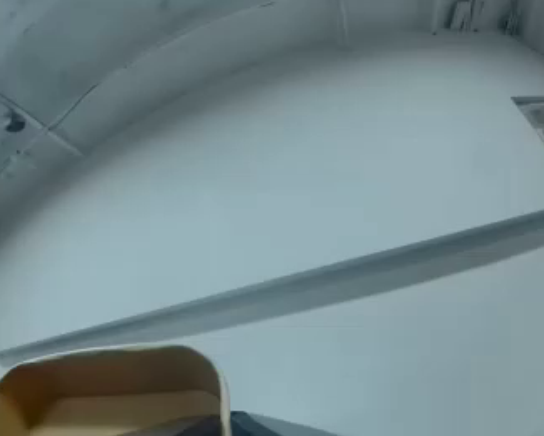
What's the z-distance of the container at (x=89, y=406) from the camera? 0.10 metres.
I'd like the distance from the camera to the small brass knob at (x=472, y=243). I can't spot any small brass knob.
